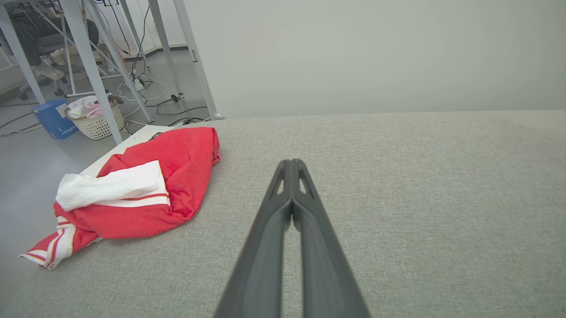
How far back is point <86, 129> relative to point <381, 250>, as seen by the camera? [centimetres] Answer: 92.0 cm
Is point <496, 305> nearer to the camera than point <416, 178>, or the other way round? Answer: Point <496, 305>
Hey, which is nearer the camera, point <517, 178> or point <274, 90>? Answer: Point <517, 178>
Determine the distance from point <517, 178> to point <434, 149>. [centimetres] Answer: 10.1 cm
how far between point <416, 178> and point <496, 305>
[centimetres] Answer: 14.7 cm
